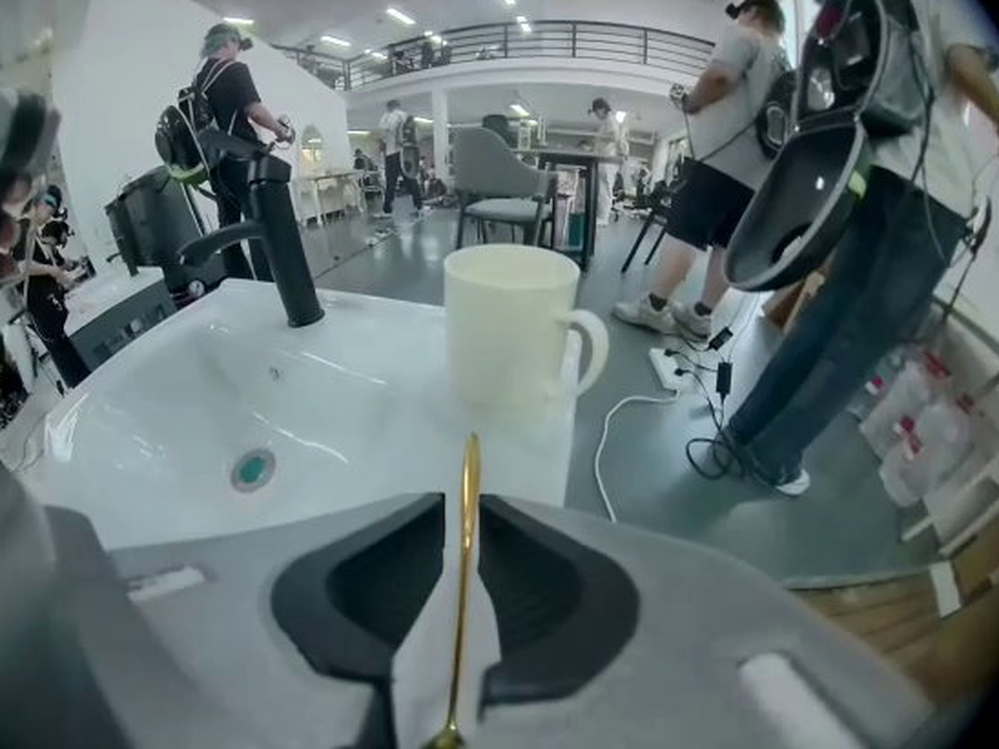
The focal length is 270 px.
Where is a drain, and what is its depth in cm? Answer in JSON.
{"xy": [252, 471], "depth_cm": 25.3}
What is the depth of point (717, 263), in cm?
102.1
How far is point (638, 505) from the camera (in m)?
0.563
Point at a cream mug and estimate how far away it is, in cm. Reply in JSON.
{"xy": [511, 312], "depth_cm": 13.8}
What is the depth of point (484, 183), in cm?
110.4
